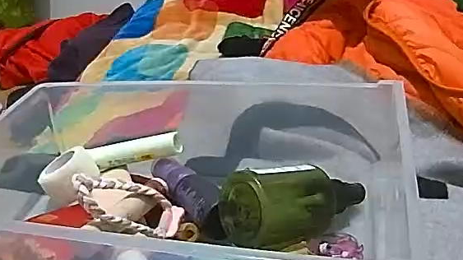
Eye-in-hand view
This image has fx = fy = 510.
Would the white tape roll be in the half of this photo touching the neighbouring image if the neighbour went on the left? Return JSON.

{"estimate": "yes"}

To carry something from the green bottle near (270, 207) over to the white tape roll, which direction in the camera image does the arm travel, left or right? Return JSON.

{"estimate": "left"}

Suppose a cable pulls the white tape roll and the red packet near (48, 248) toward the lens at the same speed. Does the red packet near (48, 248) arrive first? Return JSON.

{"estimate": "yes"}

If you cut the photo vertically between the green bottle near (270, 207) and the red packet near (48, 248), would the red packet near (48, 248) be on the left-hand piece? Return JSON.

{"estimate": "yes"}

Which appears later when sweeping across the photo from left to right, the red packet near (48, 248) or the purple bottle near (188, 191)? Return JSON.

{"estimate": "the purple bottle"}

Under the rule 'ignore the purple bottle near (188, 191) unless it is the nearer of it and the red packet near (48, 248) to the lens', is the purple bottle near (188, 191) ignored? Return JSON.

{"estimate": "yes"}

